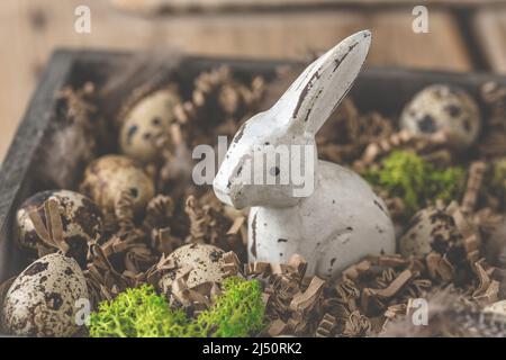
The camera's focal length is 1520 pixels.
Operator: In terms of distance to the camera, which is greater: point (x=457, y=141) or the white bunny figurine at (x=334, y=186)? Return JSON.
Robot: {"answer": "point (x=457, y=141)"}
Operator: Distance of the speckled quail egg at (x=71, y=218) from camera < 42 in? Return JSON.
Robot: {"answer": true}
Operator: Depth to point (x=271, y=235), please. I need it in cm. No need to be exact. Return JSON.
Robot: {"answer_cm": 57}
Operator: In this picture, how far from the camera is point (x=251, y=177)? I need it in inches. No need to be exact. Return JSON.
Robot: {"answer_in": 21}
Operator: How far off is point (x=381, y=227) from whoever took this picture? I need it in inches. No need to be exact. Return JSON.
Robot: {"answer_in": 23}
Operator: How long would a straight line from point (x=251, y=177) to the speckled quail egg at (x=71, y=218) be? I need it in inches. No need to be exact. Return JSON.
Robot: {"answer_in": 3}
